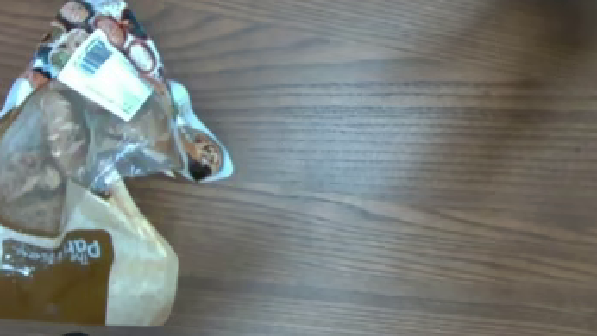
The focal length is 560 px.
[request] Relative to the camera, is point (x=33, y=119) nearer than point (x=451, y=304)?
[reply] Yes.
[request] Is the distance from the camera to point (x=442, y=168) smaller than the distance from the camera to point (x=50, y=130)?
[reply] No.
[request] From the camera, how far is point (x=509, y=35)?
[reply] Approx. 45.4 cm.
